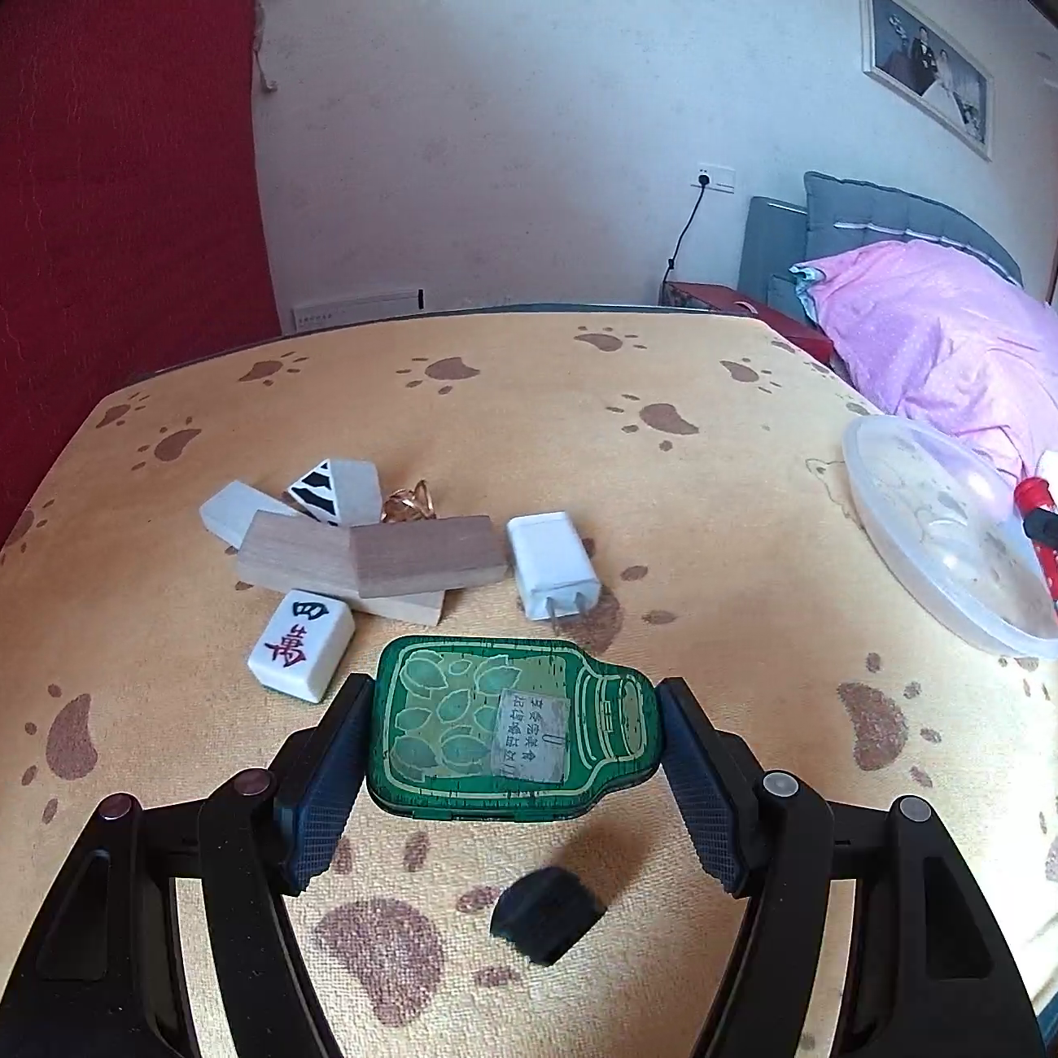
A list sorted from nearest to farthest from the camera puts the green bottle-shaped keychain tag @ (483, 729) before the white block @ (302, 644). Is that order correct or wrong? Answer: correct
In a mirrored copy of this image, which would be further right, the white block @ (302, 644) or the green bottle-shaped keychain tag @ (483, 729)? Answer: the white block
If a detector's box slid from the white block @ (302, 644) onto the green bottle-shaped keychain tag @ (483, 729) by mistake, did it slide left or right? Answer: right
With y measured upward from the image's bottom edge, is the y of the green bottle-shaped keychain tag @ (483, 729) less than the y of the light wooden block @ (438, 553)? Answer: yes
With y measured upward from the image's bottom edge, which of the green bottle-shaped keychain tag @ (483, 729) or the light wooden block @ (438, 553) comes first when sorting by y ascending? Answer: the green bottle-shaped keychain tag
